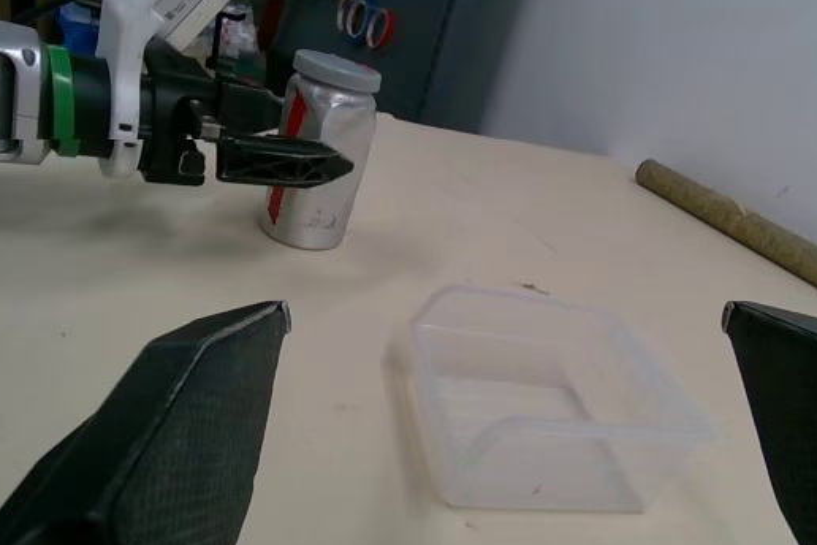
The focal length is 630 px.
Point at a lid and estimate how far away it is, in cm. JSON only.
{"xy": [320, 65], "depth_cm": 35.7}
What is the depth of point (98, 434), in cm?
6.0
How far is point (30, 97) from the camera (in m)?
0.273
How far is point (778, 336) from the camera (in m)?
0.087
